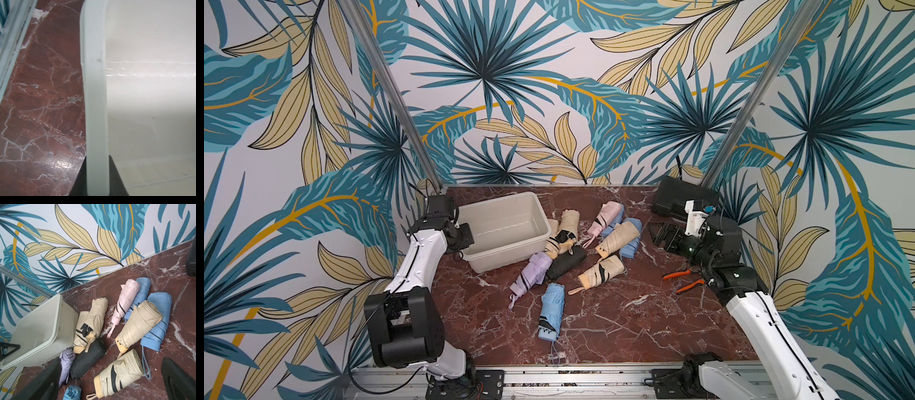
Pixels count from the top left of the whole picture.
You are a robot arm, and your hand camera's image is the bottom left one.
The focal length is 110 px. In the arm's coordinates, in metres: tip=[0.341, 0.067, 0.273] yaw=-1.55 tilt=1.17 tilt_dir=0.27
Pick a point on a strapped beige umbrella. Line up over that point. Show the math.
Strapped beige umbrella: at (120, 371)
Spot straight below the gripper: (165, 380)
Error right in the picture: about -0.104 m
Error up in the picture: about 0.018 m
Picture right, in the arm's axes = (cos(yaw), sin(yaw)) = (cos(-1.55), sin(-1.55)) = (0.021, -1.000)
Picture up, in the arm's axes = (-sin(yaw), cos(yaw)) = (1.000, 0.021)
Move = error right * picture right + error up * picture up = -0.104 * (0.021, -1.000) + 0.018 * (1.000, 0.021) = (0.016, 0.104) m
Goal = tip + move = (0.341, 0.067) + (0.016, 0.104) = (0.357, 0.171) m
Length of the move = sqrt(0.016^2 + 0.104^2) = 0.105 m
Lined up to begin with (within 0.02 m)? 0.105 >= 0.02, so no
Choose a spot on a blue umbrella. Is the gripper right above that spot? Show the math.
Blue umbrella: at (163, 308)
Spot straight below the gripper: (165, 380)
Error right in the picture: about 0.044 m
Error up in the picture: about 0.159 m
Picture right, in the arm's axes = (cos(yaw), sin(yaw)) = (cos(-1.55), sin(-1.55)) = (0.021, -1.000)
Picture up, in the arm's axes = (-sin(yaw), cos(yaw)) = (1.000, 0.021)
Move = error right * picture right + error up * picture up = 0.044 * (0.021, -1.000) + 0.159 * (1.000, 0.021) = (0.160, -0.041) m
Goal = tip + move = (0.341, 0.067) + (0.160, -0.041) = (0.501, 0.026) m
Length of the move = sqrt(0.160^2 + (-0.041)^2) = 0.165 m
Lined up (within 0.02 m)? 0.165 >= 0.02, so no
